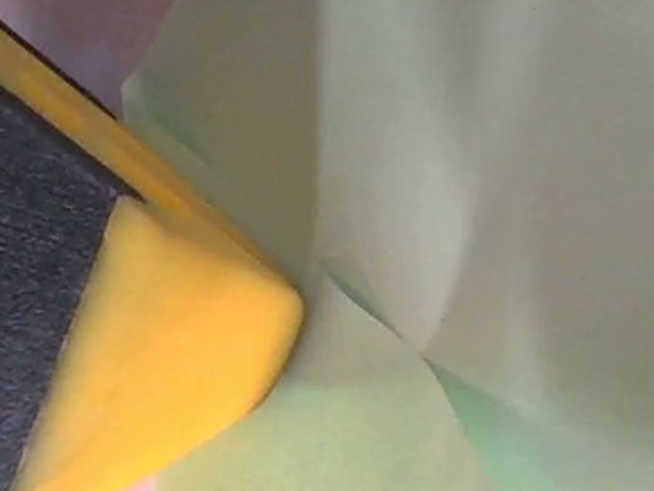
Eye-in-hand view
Input: Can you measure the point at <422, 218> to the point at <207, 80>? Answer in centimetres. Answer in a sentence.
Output: The point at <422, 218> and the point at <207, 80> are 3.7 cm apart.
Input: Kindly provide the distance between the point at <372, 476> and the point at <143, 109>. Answer in centimetres. Answer in a sentence.
Output: The point at <372, 476> and the point at <143, 109> sit about 6.0 cm from each other.
Input: Give the depth of the point at <173, 116> relative to the camera. Answer in centimetres. Answer in a sentence.
Output: Relative to the camera, the point at <173, 116> sits at a depth of 12.7 cm.
Input: Tell me whether the point at <422, 218> is closer to the camera than the point at <157, 16>.
Output: Yes
